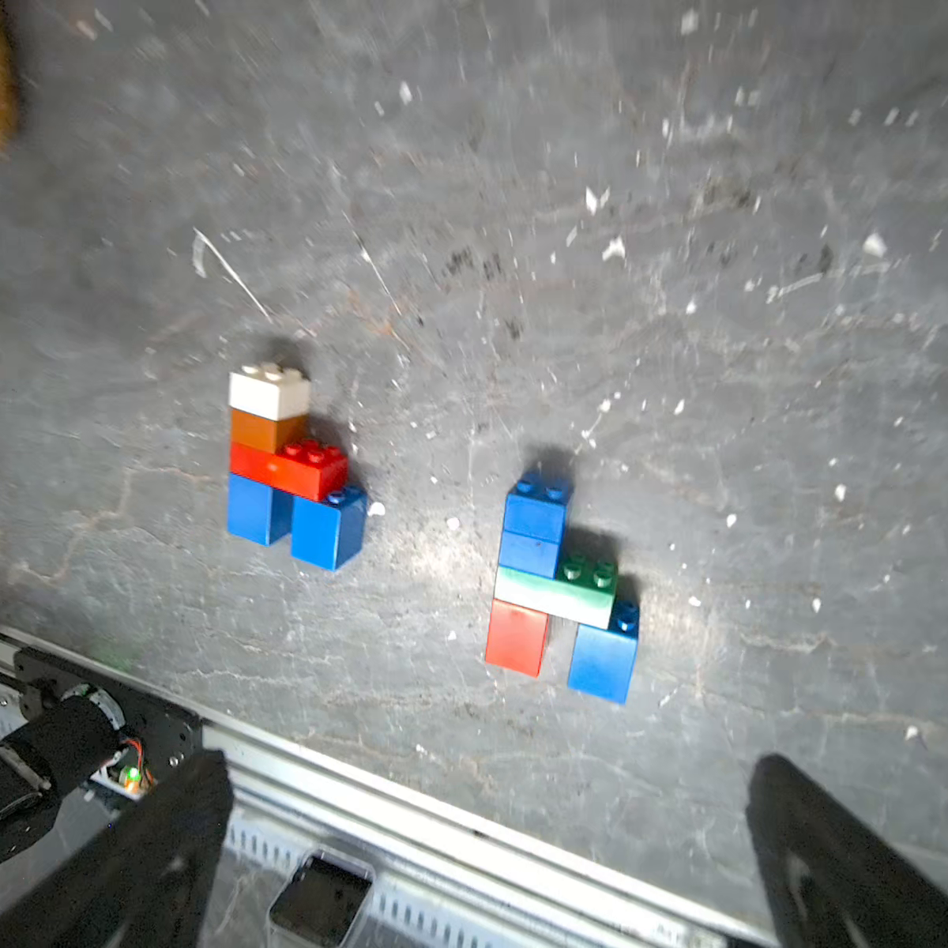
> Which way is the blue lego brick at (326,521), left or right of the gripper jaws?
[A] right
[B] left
B
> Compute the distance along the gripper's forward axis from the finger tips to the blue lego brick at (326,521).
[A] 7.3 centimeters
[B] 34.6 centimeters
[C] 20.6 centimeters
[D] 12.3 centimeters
C
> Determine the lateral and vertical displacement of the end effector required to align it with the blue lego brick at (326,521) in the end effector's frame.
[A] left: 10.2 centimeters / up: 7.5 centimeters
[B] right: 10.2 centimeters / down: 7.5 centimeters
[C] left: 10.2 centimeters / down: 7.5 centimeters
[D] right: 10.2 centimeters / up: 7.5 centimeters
C
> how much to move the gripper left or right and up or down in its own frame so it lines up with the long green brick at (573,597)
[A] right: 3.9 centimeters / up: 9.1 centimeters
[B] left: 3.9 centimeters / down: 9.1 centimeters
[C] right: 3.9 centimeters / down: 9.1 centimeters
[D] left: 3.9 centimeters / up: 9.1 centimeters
C
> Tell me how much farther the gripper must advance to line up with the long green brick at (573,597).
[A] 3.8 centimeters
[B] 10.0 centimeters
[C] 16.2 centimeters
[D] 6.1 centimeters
C
